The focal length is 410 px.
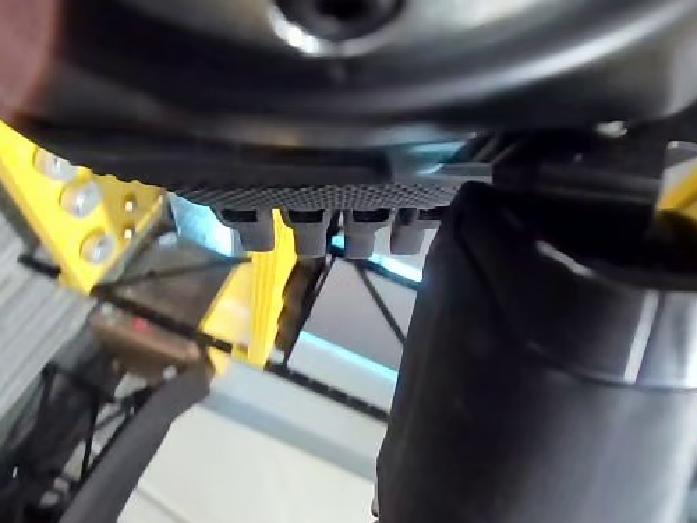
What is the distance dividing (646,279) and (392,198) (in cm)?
4.6

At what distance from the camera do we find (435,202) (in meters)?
0.089

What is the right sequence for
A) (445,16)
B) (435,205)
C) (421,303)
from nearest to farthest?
(445,16)
(421,303)
(435,205)

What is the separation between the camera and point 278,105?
0.048m

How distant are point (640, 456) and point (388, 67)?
0.052m

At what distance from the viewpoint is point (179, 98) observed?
0.048 m

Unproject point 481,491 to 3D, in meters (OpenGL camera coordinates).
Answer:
(0.018, -0.031, -0.056)

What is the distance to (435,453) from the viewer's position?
0.061 metres

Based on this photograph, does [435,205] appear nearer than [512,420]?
No

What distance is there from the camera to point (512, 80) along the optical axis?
44mm

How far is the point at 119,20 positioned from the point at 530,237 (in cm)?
5.0

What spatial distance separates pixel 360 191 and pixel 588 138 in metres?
0.038

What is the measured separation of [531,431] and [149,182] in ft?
0.229

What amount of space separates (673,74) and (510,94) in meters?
0.016

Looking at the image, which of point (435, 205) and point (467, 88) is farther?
point (435, 205)

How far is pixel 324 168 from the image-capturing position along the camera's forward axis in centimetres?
6.1

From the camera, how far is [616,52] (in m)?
0.042

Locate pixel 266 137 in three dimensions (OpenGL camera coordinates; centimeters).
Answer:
(-1.0, 1.5, -5.2)

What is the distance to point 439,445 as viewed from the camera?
6.0cm

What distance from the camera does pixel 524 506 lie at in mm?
53

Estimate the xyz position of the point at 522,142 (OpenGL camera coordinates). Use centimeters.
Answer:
(2.2, 1.5, -5.5)

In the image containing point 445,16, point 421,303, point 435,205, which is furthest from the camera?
point 435,205
